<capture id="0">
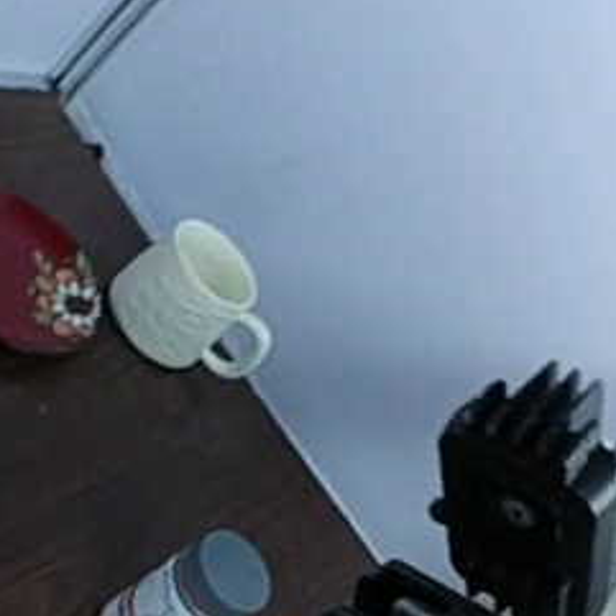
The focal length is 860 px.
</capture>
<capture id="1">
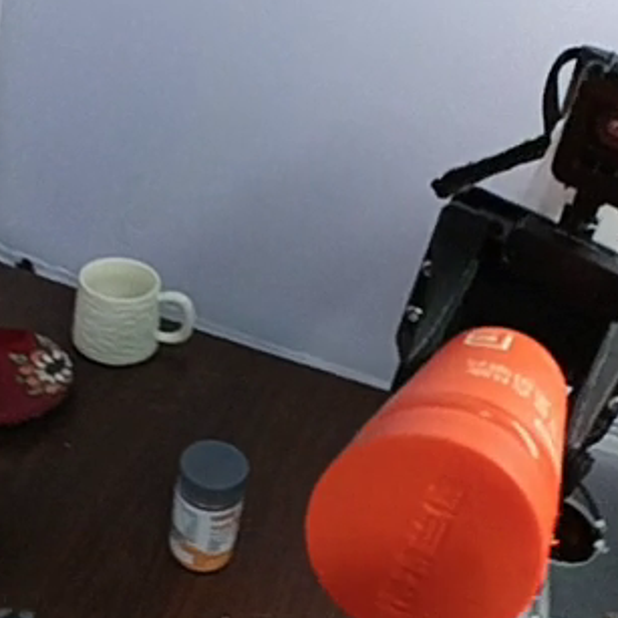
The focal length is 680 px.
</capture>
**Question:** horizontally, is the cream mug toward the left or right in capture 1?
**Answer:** left

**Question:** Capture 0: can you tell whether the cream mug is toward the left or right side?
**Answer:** left

